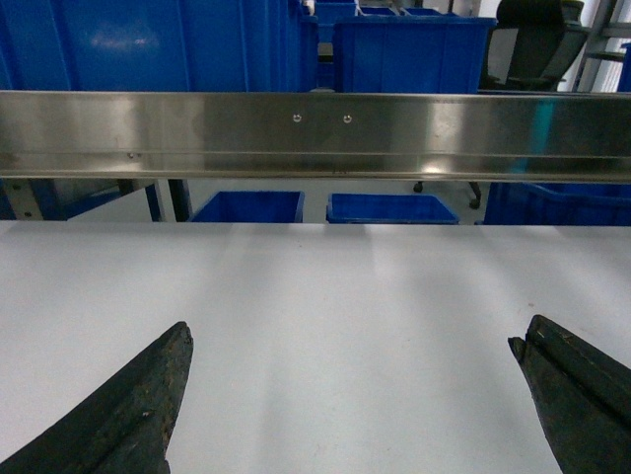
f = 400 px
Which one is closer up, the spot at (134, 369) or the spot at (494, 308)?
the spot at (134, 369)

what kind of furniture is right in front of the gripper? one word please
table

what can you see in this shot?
there's an empty white table, a metal beam running across behind it, several blue bins, part of an office chair and two dark gripper fingers.

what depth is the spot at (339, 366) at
About 34.8 centimetres.

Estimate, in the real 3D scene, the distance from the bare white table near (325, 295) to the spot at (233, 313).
Looks like 9.9 centimetres.

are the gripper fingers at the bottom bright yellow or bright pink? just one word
black

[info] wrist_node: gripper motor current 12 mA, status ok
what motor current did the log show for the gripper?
the log shows a gripper motor current of 12 mA.

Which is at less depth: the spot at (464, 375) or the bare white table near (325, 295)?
Pretty sure it's the spot at (464, 375).

